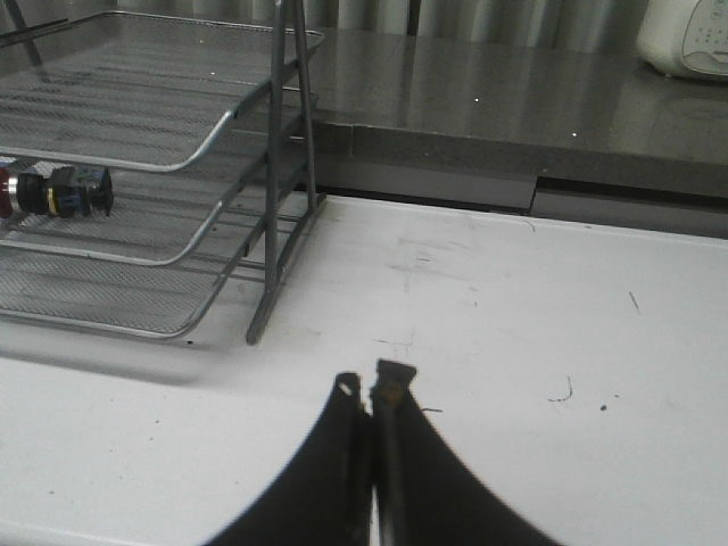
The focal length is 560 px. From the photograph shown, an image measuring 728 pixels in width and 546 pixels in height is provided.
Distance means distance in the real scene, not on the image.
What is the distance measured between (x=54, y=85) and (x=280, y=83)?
0.710ft

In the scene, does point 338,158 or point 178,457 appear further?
point 338,158

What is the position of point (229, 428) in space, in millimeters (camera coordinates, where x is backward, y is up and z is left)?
(-383, -115, 89)

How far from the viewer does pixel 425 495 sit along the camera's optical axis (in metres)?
0.070

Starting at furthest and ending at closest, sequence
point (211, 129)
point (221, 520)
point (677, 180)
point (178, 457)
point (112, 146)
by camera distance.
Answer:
point (677, 180) → point (211, 129) → point (112, 146) → point (178, 457) → point (221, 520)

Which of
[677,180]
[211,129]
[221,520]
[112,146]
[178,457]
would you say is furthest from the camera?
[677,180]

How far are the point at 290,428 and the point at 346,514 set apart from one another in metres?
0.333

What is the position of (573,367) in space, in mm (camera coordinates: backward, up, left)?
(-460, -88, -174)

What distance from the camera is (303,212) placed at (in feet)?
2.078

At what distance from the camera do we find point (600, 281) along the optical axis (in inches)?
22.65

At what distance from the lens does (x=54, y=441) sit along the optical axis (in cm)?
36.4

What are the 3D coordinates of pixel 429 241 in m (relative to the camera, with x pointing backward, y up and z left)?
(-0.624, 0.020, -0.077)

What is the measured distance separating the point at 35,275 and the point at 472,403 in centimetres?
39.9

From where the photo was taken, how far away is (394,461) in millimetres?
79

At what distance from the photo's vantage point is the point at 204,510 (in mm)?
331

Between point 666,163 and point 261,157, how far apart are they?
453 mm

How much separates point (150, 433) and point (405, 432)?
33.5cm

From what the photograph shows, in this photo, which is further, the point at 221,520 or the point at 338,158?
the point at 338,158

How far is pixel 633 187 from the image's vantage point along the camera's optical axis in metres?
0.651

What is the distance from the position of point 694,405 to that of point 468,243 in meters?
0.268

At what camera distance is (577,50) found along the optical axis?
1.190m

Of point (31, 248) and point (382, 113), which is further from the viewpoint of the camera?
point (382, 113)

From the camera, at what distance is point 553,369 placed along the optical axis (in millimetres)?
457
